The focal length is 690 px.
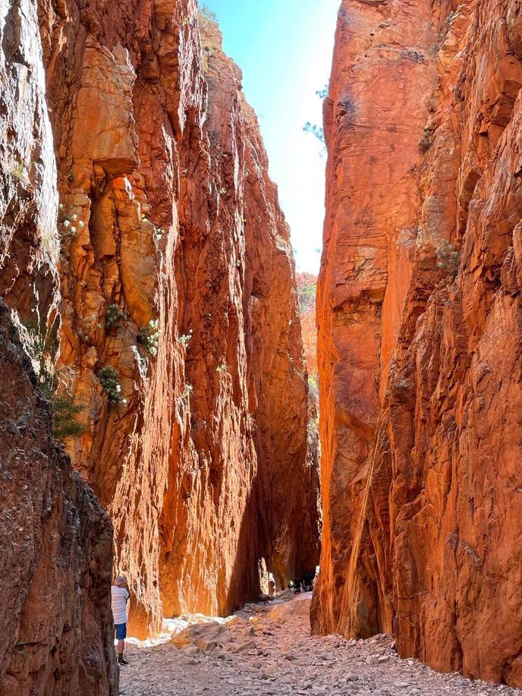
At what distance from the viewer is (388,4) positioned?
24.2 meters

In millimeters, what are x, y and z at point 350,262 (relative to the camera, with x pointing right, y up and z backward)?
(2638, 2491, -20357)

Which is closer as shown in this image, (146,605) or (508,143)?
(508,143)

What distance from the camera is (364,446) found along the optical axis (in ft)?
61.7

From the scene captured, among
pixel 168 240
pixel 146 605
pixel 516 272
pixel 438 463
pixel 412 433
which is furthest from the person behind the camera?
pixel 168 240

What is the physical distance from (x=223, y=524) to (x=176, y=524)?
5276 millimetres

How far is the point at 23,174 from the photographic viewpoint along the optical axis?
11.3 m

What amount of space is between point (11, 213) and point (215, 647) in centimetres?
879

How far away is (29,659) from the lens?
16.8ft

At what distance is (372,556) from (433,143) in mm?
11753

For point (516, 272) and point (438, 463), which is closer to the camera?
point (516, 272)

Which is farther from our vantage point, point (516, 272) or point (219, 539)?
point (219, 539)

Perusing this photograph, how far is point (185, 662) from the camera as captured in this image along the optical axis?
11.3m

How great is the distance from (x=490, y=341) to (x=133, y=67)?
13571mm

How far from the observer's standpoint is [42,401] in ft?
19.5

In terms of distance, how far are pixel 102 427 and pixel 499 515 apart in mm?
9017

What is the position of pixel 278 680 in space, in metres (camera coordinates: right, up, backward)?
(0.24, -4.76, -9.87)

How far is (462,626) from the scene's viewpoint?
9.15 m

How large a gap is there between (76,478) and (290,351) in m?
31.3

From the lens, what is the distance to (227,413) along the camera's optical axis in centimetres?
2678

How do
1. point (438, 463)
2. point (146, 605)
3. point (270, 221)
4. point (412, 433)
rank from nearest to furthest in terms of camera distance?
1. point (438, 463)
2. point (412, 433)
3. point (146, 605)
4. point (270, 221)

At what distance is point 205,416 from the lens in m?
24.1

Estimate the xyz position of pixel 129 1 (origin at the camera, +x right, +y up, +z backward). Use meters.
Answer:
(-3.58, 9.41, -19.04)
